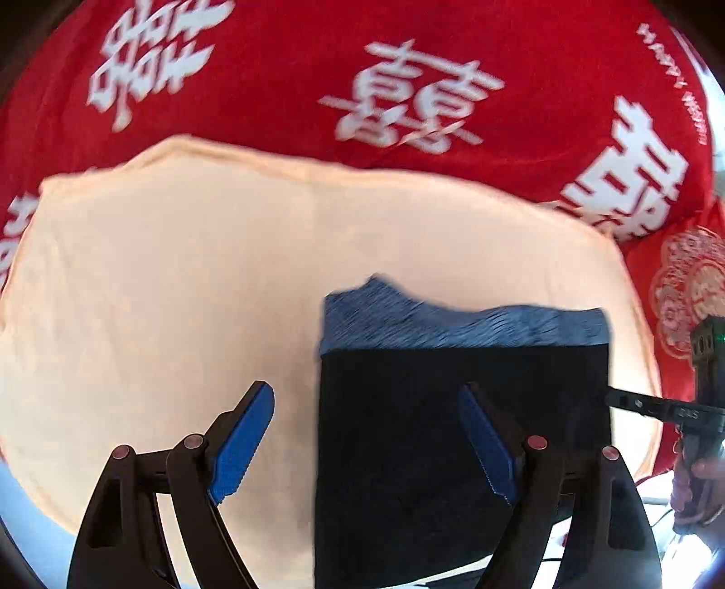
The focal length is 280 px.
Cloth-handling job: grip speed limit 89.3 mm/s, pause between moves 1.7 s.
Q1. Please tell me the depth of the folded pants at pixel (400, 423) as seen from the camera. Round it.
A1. 16 centimetres

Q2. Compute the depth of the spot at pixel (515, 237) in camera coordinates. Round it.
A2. 33 centimetres

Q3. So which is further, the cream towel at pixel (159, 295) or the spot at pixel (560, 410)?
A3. the cream towel at pixel (159, 295)

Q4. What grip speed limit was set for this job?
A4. 89.3 mm/s

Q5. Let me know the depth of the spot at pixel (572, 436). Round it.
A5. 16 centimetres

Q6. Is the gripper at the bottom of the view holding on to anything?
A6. No, nothing appears to be held between its jaws.

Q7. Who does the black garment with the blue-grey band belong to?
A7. Can't tell from the photo

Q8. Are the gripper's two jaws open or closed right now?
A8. Open

